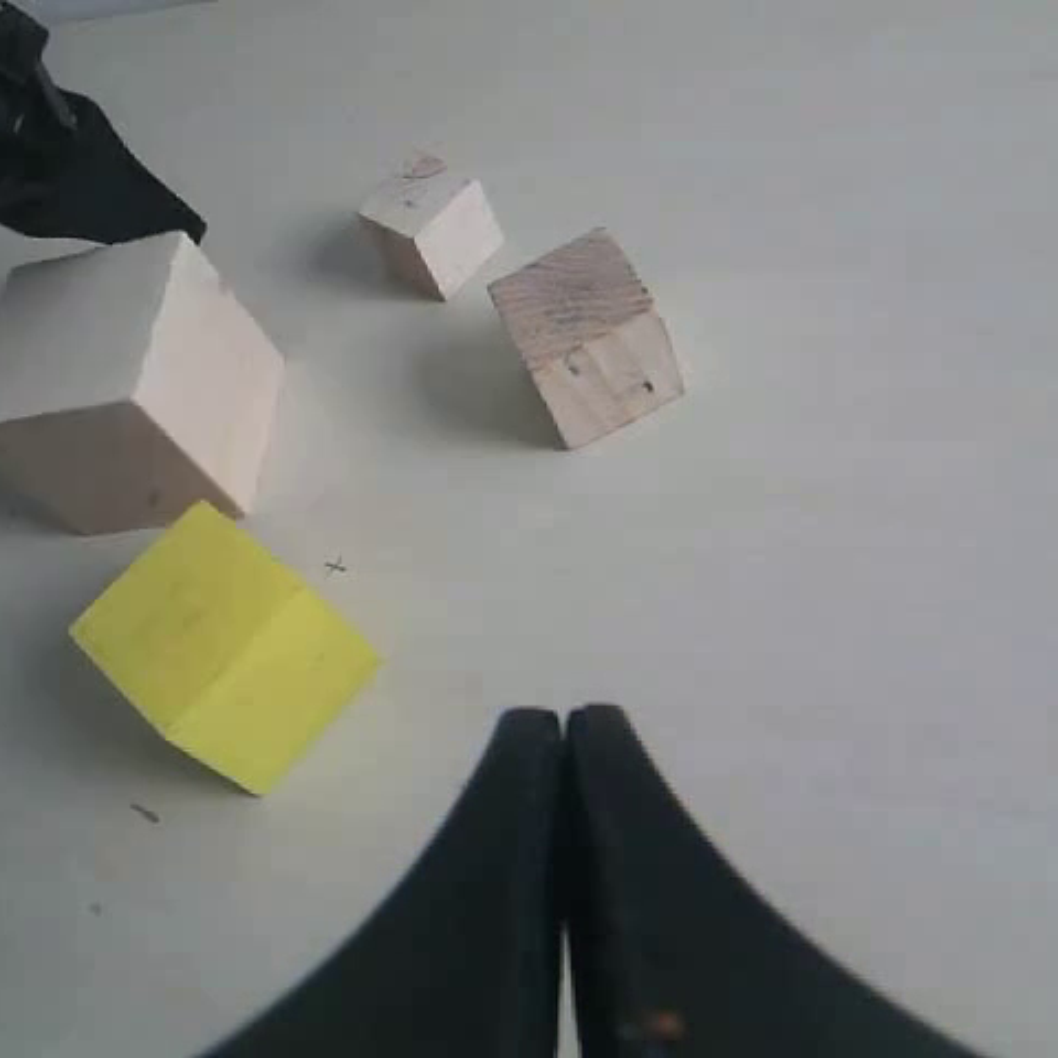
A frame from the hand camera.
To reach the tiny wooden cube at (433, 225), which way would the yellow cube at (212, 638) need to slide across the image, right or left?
right
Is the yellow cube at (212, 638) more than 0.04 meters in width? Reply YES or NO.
YES
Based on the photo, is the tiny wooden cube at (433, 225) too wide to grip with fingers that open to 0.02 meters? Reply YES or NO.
YES
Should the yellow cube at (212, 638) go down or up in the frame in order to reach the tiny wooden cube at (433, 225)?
up
